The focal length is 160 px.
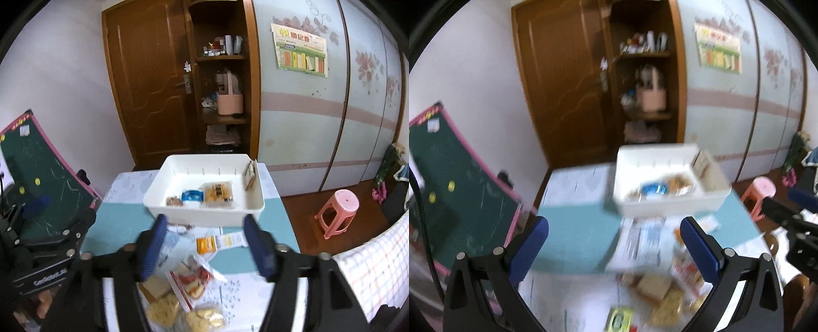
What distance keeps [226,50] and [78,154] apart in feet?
4.219

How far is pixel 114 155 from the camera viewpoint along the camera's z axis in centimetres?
138.9

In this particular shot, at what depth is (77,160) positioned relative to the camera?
87.7cm

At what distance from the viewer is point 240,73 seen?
0.827m

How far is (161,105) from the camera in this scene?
141.4 centimetres

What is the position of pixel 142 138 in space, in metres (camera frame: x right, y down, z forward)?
(-0.712, -0.429, 1.631)

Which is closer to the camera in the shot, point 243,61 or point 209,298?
point 209,298

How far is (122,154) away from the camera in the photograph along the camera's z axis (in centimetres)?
152.9

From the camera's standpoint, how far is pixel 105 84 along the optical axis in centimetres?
111.1

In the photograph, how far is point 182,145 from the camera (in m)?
1.691

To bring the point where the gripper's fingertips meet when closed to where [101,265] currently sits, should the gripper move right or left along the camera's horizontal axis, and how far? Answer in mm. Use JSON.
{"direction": "left", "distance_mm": 57}

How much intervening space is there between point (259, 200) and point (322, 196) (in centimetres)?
132.8

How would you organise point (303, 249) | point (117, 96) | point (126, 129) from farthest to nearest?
point (126, 129), point (117, 96), point (303, 249)

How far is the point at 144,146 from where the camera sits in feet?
5.564

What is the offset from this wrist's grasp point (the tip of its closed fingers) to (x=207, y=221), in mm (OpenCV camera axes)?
(5, 80, 259)

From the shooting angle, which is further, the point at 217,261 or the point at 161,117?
the point at 161,117

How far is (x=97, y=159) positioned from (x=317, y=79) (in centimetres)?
177.7

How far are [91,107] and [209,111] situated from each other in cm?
102.6

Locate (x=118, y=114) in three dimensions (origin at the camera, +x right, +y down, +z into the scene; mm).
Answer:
(-941, -661, 1414)

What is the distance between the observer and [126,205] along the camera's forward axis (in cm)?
50.5

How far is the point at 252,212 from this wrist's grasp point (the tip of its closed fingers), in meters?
0.237

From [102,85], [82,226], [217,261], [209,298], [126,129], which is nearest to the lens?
[82,226]

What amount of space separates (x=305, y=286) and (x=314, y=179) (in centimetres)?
122.7

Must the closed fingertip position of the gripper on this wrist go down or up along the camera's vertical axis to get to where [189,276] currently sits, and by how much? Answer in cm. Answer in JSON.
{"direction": "down", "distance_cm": 15.5}

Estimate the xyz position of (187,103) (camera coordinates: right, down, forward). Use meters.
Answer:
(-0.175, -0.705, 1.398)

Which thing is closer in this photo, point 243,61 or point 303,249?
point 243,61

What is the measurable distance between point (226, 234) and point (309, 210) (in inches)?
45.70
